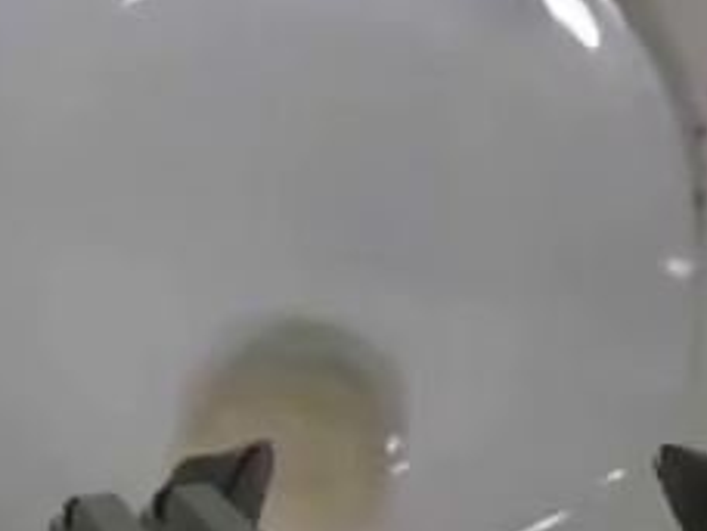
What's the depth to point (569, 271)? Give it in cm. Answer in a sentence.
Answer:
The distance between the lens and point (569, 271) is 41.0 centimeters.
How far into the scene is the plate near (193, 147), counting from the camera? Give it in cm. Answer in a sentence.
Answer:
In camera coordinates, the plate near (193, 147) has a depth of 39.5 centimeters.
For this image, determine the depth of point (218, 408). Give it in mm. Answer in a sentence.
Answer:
Measured from the camera, point (218, 408) is 403 millimeters away.
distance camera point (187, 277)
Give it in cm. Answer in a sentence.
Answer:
The depth of point (187, 277) is 40.1 centimeters.
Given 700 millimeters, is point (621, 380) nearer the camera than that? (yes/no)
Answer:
Yes
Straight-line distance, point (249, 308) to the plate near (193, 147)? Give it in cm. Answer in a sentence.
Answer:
Measured in 3D, the distance from point (249, 308) to the plate near (193, 147) is 6.6 centimeters.
